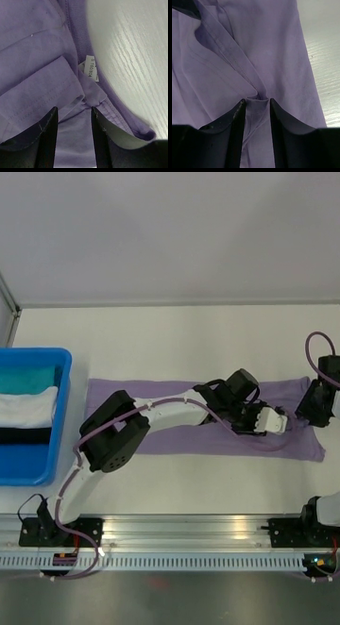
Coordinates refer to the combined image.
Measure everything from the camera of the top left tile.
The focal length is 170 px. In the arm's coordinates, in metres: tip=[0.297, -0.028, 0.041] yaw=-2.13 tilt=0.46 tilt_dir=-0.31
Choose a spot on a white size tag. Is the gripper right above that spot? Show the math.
White size tag: at (90, 68)
Spot straight below the gripper: (76, 100)
Offset right in the picture ~ 0.013 m
Offset up in the picture ~ 0.030 m
Picture right, in the arm's axes = (cos(yaw), sin(yaw)) = (cos(-2.13), sin(-2.13)) = (-0.531, -0.848)
Picture up, in the arm's axes = (-sin(yaw), cos(yaw)) = (0.848, -0.531)
Move = offset right * picture right + offset up * picture up = 0.013 * (-0.531, -0.848) + 0.030 * (0.848, -0.531) = (0.019, -0.027) m
Goal = tip + move = (0.297, -0.028) + (0.019, -0.027) = (0.316, -0.055) m
Distance to move = sqrt(0.019**2 + (-0.027)**2) = 0.033 m
Lined up (within 0.02 m)? 0.033 >= 0.02, so no
